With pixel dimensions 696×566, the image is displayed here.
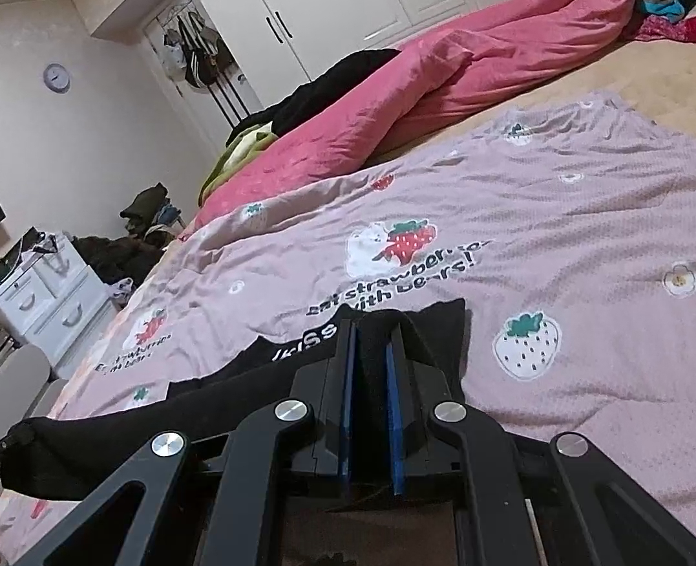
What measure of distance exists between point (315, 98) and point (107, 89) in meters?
2.454

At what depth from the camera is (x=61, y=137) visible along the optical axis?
1975mm

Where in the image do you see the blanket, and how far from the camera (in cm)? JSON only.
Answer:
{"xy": [631, 262], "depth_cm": 29.6}

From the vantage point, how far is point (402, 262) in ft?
1.701

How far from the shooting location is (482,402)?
0.289 m

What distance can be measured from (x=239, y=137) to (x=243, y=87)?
205.9cm

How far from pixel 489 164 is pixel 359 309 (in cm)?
32.5

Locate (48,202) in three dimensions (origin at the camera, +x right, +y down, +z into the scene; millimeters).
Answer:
(-1790, -405, 1820)

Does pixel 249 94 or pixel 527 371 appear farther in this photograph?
pixel 249 94

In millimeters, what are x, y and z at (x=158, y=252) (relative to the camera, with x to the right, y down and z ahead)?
(-1053, -144, 2022)

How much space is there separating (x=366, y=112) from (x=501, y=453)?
913 millimetres

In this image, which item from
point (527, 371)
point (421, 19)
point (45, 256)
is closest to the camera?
point (527, 371)

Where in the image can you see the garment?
(269, 372)

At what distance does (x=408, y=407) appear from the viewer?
8.4 centimetres

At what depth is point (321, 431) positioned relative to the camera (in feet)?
0.263

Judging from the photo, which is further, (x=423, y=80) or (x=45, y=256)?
(x=45, y=256)

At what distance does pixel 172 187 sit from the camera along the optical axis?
115.50 inches

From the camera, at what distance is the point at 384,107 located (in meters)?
0.870

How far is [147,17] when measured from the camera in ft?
8.617
